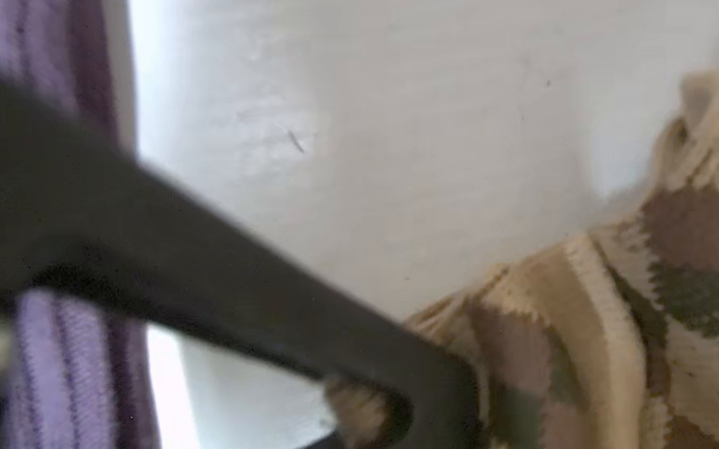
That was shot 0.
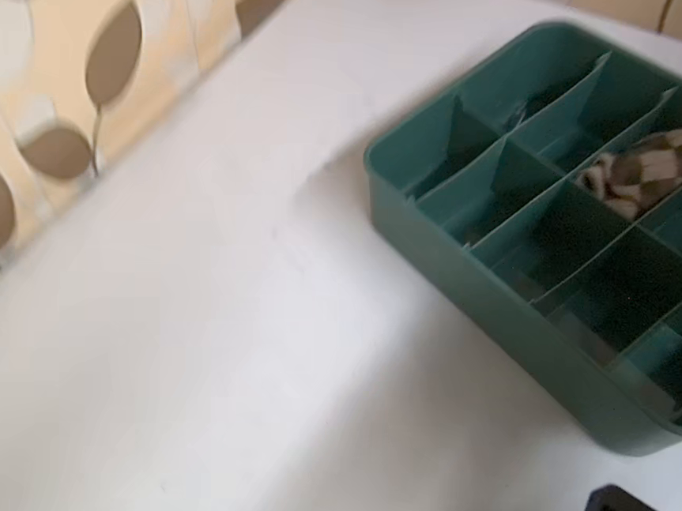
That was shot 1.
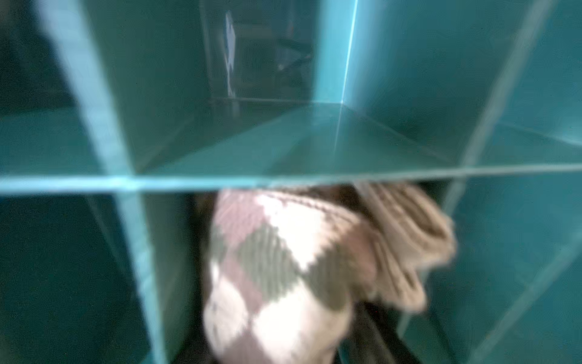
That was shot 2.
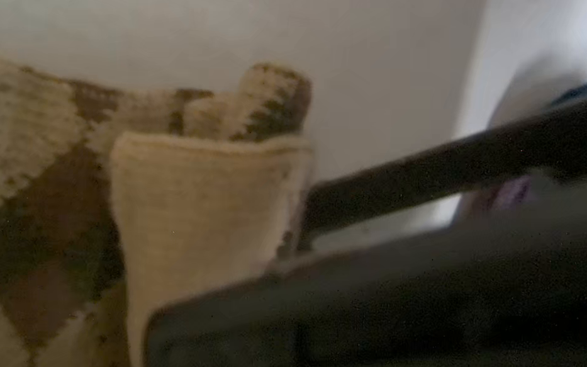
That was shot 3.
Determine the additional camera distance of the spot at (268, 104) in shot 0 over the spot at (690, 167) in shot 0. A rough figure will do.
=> 5 centimeters
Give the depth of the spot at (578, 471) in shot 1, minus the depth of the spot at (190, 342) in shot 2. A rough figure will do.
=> 37 centimeters
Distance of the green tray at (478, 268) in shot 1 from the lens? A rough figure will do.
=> 43 centimeters
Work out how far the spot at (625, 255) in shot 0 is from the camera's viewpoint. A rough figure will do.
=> 8 centimeters
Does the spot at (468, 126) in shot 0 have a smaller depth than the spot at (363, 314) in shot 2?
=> No
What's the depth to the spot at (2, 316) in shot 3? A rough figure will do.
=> 7 centimeters
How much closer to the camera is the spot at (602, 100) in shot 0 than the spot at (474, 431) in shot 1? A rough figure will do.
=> 35 centimeters
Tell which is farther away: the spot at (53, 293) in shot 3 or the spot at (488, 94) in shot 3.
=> The spot at (488, 94) in shot 3
